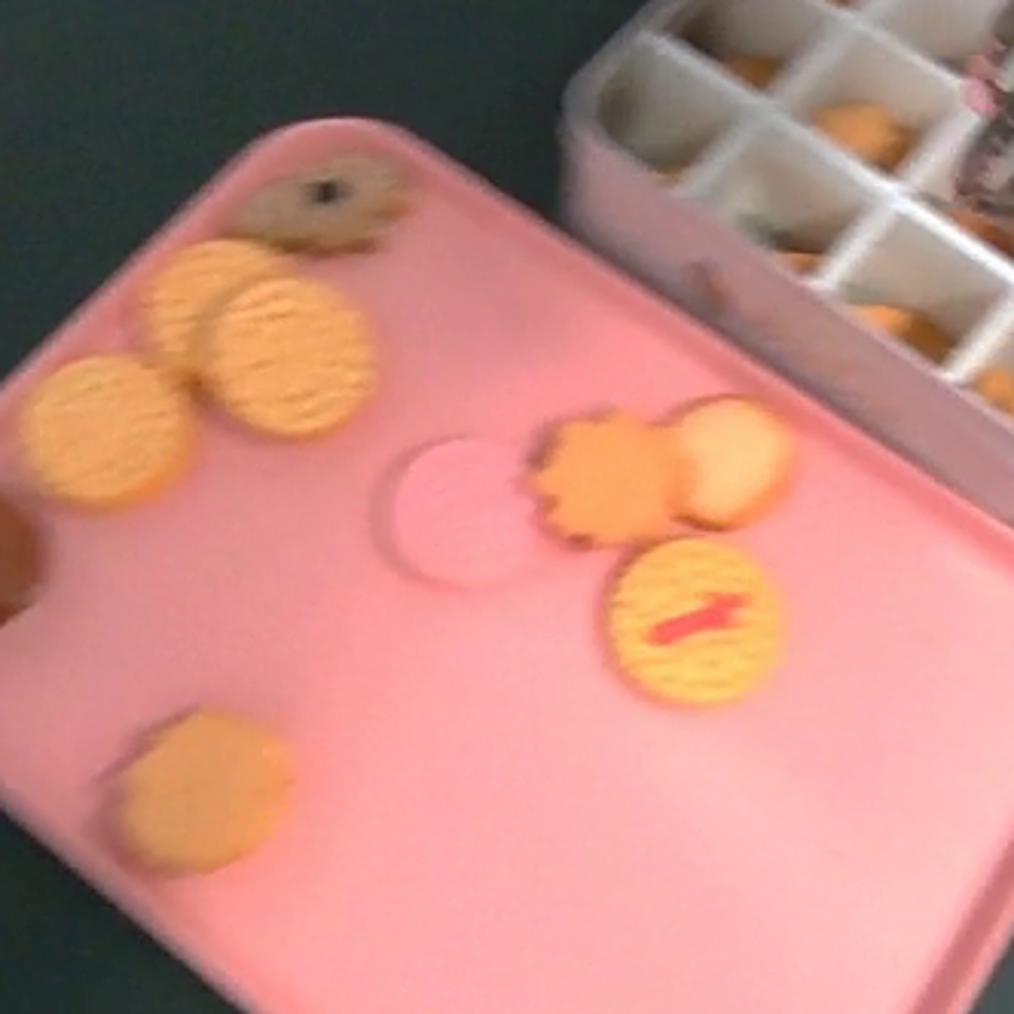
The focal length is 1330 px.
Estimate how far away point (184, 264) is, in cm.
39.7
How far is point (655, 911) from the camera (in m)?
0.336
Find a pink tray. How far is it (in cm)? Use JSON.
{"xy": [618, 920], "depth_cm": 33.5}
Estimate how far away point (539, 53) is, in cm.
45.1
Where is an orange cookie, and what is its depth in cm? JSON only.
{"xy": [688, 606], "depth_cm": 36.3}
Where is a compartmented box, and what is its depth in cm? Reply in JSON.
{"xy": [771, 123], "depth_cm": 38.4}
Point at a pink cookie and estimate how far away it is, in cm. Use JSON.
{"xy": [456, 514], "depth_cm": 37.7}
